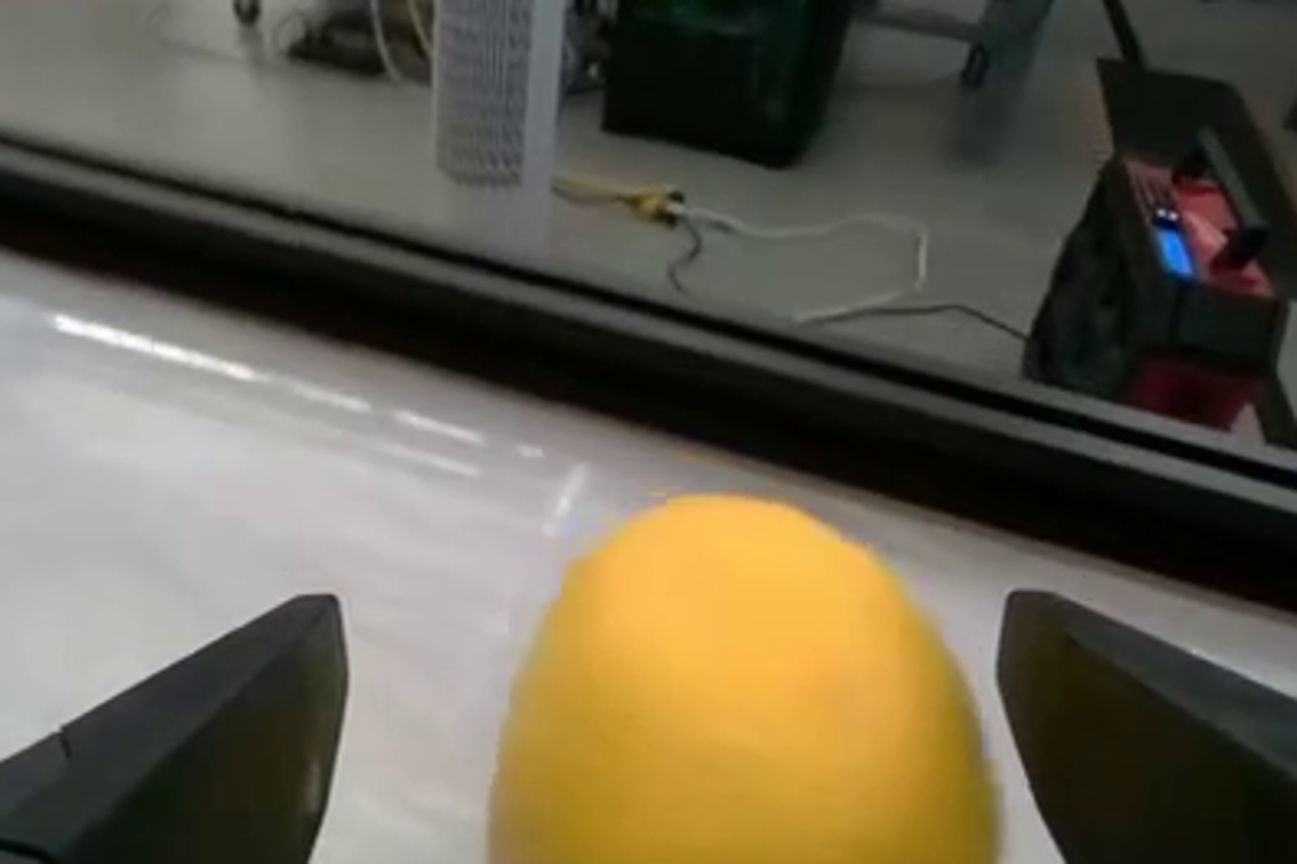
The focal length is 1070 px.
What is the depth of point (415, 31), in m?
2.824
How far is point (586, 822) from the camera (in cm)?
10.1
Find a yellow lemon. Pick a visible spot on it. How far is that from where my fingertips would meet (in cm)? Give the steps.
Where the fingertips would meet: pixel (682, 642), depth ≈ 10.9 cm
Yellow lemon: pixel (733, 770), depth ≈ 9.7 cm
Ahead = object depth - fingertip depth = 9.7 - 10.9 = -1.2 cm
Right of the fingertips ≈ 0.4 cm
Down from the fingertips ≈ 1.0 cm
Distance = √(ahead² + right² + down²) = √((-1.2)² + 0.4² + 1.0²) = 1.6 cm
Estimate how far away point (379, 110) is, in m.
2.577
